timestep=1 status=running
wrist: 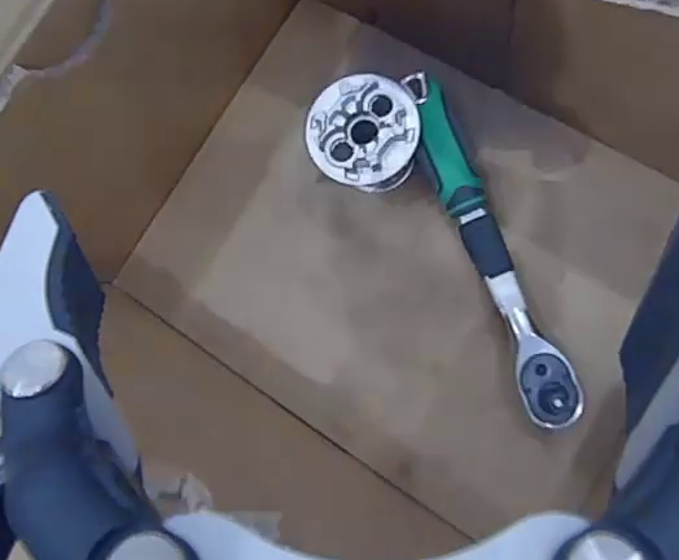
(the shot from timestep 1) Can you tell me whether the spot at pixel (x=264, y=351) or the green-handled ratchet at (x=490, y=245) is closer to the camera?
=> In the depth comparison of the spot at pixel (x=264, y=351) and the green-handled ratchet at (x=490, y=245), the closer one is the green-handled ratchet at (x=490, y=245).
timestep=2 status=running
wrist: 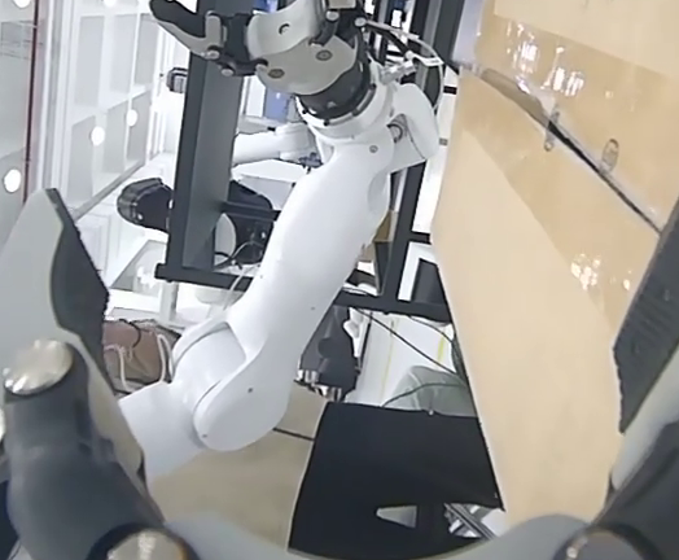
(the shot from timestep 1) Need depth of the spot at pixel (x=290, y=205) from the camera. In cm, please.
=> The spot at pixel (x=290, y=205) lies at roughly 38.0 centimeters from the camera.
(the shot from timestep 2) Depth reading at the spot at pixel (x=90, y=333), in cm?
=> By my estimate, the spot at pixel (x=90, y=333) is 9.9 centimeters from the camera.
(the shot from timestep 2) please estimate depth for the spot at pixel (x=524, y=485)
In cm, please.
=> The depth at the spot at pixel (x=524, y=485) is 22.0 centimeters.
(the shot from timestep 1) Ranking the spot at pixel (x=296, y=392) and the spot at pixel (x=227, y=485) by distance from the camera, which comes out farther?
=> Comparing the spot at pixel (x=296, y=392) with the spot at pixel (x=227, y=485), the object at greater depth is the spot at pixel (x=296, y=392).
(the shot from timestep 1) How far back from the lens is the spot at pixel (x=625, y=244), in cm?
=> The camera is separated from the spot at pixel (x=625, y=244) by 33.4 centimeters.
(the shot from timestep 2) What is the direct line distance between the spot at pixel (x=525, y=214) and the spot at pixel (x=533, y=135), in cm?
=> Straight-line distance, the spot at pixel (x=525, y=214) to the spot at pixel (x=533, y=135): 3.1 centimeters.
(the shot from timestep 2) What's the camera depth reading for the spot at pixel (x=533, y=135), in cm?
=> The spot at pixel (x=533, y=135) appears at a camera distance of 23.7 centimeters.
